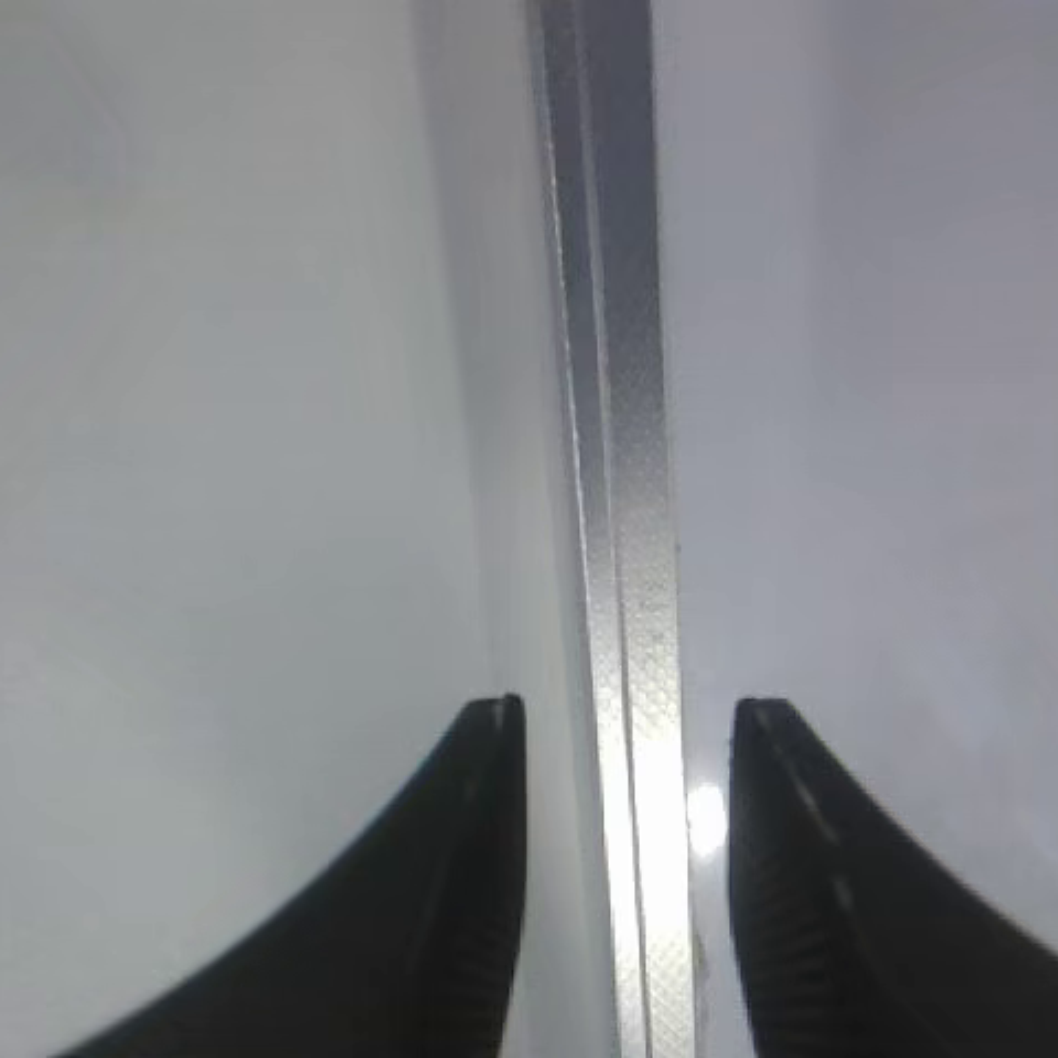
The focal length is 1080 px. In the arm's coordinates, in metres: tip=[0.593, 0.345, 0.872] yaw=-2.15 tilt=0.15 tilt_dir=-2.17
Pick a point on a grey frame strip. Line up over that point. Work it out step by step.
Grey frame strip: pixel (598, 82)
Going straight down, the gripper lands at: (569, 543)
Error right in the image ≈ 0.005 m
Error up in the image ≈ 0.071 m
Image right, in the arm's axes = (cos(yaw), sin(yaw)) = (cos(-2.15), sin(-2.15)) = (-0.547, -0.837)
Image up, in the arm's axes = (-sin(yaw), cos(yaw)) = (0.837, -0.547)
Move = error right × image right + error up × image up = 0.005 × (-0.547, -0.837) + 0.071 × (0.837, -0.547) = (0.057, -0.043) m
New position = tip + move = (0.593, 0.345) + (0.057, -0.043) = (0.650, 0.302) m
Distance to move = √(0.057² + (-0.043)²) = 0.071 m
Already lined up (within 0.02 m)? 0.071 ≥ 0.02, so no
